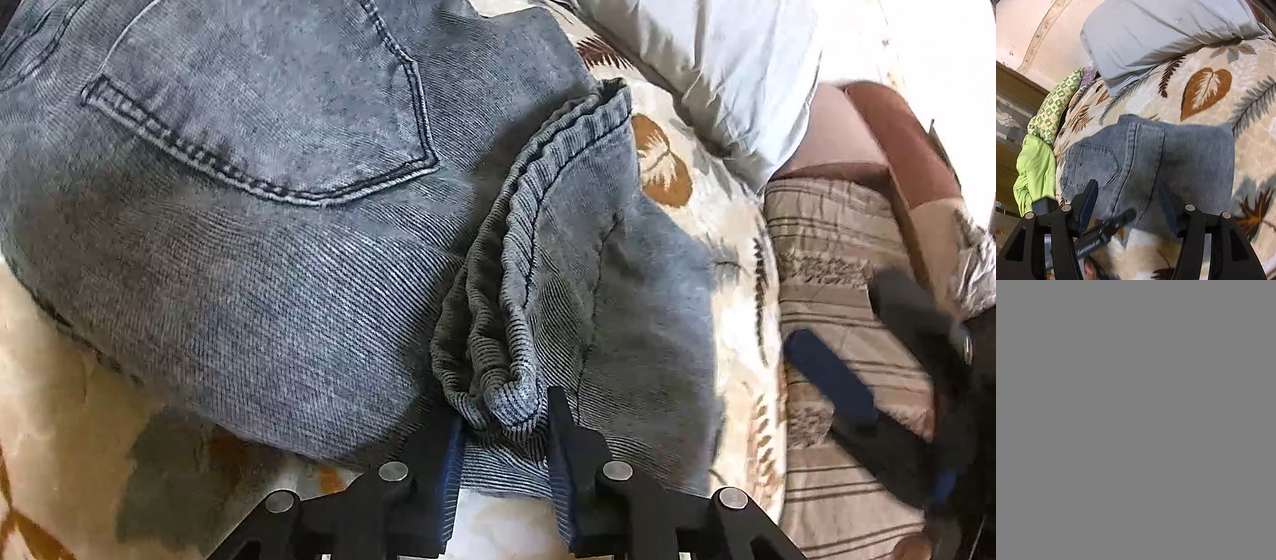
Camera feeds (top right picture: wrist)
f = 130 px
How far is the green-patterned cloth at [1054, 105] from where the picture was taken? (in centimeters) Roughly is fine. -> 59 cm
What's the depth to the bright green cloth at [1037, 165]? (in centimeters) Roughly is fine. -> 47 cm
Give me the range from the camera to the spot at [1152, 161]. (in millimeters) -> 223 mm
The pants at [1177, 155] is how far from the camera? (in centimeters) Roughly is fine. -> 21 cm
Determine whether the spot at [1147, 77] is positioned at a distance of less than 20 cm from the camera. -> No
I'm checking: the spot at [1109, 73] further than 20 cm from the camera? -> Yes
